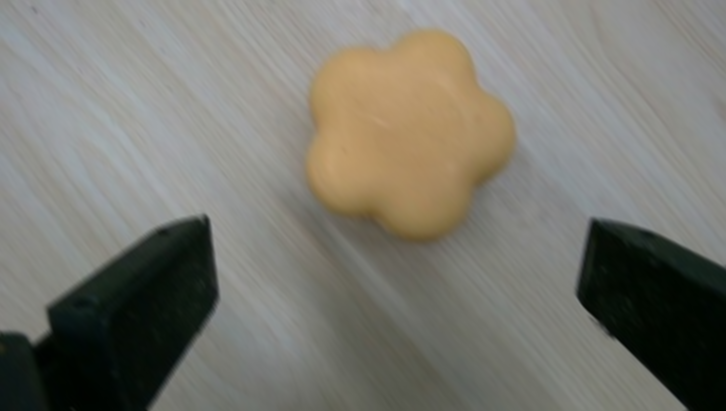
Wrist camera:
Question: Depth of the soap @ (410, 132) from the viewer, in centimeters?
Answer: 10.8

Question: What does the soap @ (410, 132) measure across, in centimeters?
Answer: 5.8

